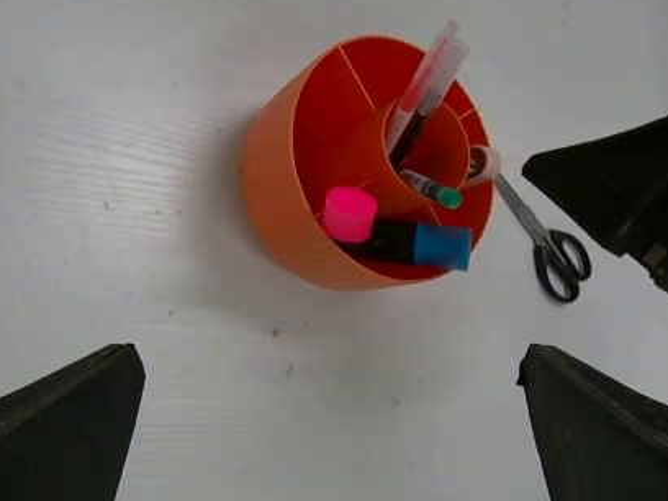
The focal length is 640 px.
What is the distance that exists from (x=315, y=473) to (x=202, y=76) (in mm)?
276

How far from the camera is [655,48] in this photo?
71.9 cm

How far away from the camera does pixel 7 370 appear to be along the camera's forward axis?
0.35 meters

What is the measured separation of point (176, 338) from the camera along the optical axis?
0.40 meters

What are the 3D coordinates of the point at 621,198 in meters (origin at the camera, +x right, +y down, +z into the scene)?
(0.135, -0.024, 0.297)

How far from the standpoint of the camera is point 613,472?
97 millimetres

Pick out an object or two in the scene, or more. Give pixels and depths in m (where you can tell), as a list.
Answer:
- scissors [549, 238]: 0.570 m
- organiser [320, 197]

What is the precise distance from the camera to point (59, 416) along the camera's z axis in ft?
0.36

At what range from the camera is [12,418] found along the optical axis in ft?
0.32

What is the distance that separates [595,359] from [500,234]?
0.16m

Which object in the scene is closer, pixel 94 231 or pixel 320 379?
pixel 94 231

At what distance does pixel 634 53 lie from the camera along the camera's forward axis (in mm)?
694

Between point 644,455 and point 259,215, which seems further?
point 259,215

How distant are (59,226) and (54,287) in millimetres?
35

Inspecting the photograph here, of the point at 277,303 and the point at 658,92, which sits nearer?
the point at 277,303

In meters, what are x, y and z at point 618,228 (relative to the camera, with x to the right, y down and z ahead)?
(0.129, -0.010, 0.288)

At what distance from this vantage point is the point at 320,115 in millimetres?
409

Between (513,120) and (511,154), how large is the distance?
0.108 ft
